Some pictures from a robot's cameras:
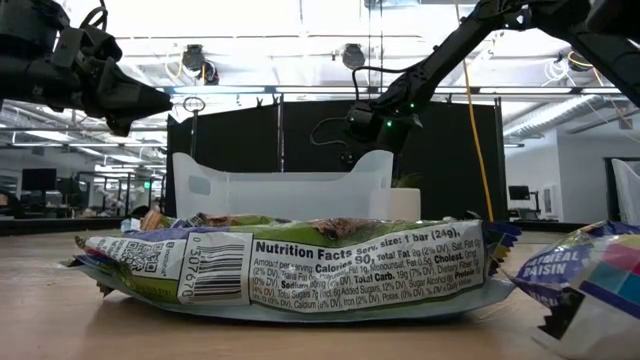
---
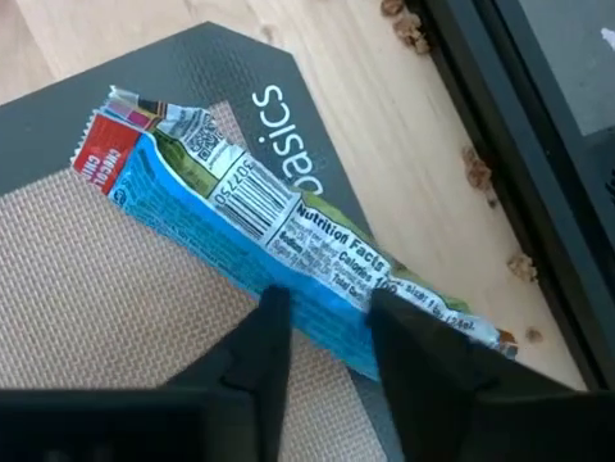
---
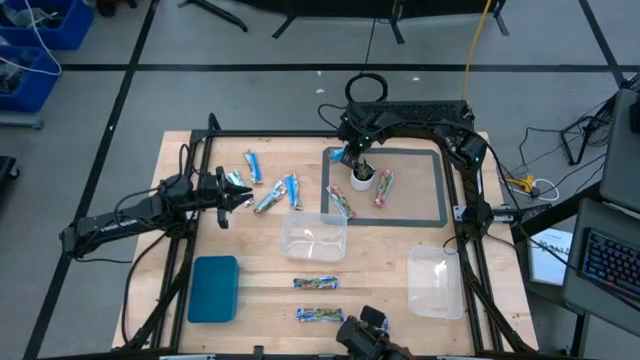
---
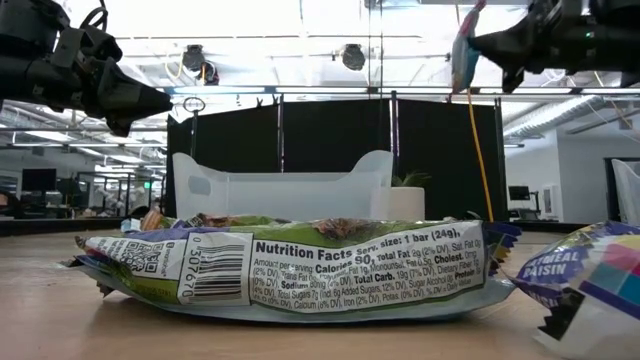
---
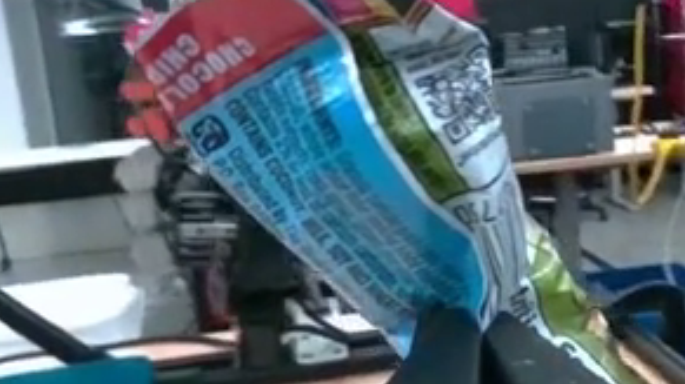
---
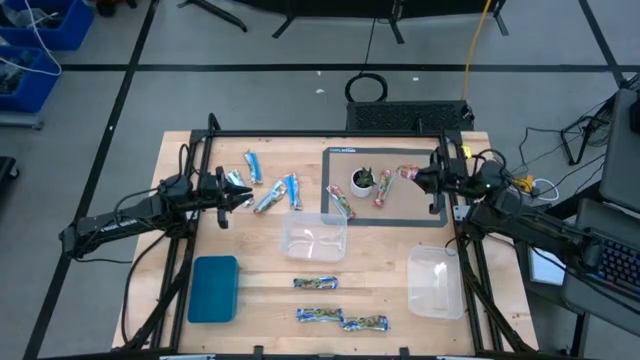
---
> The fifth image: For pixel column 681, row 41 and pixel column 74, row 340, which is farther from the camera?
Pixel column 681, row 41
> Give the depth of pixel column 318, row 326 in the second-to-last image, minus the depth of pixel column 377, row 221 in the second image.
68.8 cm
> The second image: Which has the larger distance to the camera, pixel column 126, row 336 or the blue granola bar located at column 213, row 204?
Pixel column 126, row 336
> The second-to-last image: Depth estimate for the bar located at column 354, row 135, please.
10.0 cm
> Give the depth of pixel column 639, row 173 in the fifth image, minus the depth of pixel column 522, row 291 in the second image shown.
230.0 cm
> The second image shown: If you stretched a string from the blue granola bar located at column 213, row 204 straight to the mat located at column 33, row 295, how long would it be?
6.4 cm
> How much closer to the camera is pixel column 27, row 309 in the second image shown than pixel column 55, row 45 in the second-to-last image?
496.1 cm
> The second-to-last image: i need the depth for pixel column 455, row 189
10.4 cm
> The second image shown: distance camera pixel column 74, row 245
11.6 cm
